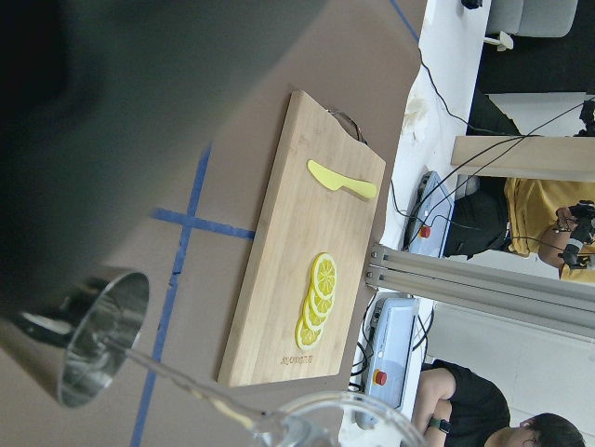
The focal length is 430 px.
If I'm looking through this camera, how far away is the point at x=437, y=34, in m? 1.080 metres
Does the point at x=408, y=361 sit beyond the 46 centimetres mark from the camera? yes
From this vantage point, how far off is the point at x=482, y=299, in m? 0.588 metres
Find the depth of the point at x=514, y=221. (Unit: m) 1.545 metres
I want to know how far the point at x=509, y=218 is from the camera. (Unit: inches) 60.9 inches
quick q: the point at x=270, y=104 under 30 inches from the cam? yes
